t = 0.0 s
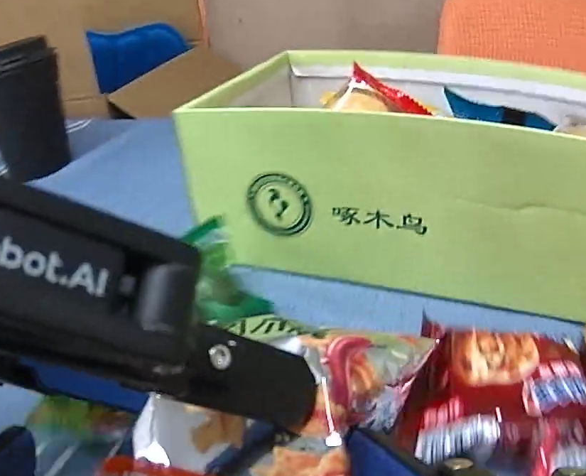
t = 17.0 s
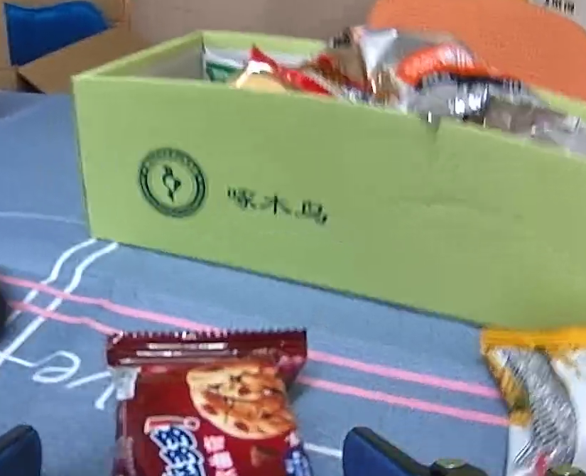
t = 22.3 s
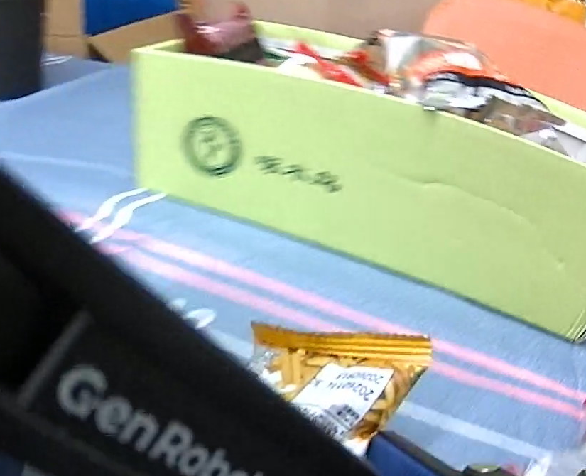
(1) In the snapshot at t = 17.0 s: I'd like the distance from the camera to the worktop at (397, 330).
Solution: Approximately 230 mm
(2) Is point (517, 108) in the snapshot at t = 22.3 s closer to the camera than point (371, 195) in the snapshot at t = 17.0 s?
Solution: Nope
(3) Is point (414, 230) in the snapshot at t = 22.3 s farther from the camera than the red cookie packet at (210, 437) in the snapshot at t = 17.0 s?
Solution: Yep
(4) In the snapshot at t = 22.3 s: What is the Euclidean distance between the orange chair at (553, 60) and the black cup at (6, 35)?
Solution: Approximately 657 mm
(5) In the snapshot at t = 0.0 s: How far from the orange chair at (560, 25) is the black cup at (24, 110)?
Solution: Approximately 638 mm
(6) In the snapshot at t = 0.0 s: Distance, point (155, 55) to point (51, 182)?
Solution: Approximately 483 mm
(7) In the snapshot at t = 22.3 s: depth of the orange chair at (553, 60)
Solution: Approximately 634 mm
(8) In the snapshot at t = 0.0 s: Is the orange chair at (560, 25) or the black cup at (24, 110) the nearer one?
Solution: The black cup
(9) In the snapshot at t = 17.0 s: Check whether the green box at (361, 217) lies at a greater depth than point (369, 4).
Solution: Nope
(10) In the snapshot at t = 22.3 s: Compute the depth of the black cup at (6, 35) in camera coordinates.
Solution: Approximately 413 mm
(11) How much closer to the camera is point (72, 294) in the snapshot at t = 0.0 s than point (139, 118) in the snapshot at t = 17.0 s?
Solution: 166 mm
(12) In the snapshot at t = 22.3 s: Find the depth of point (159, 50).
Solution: Approximately 293 mm
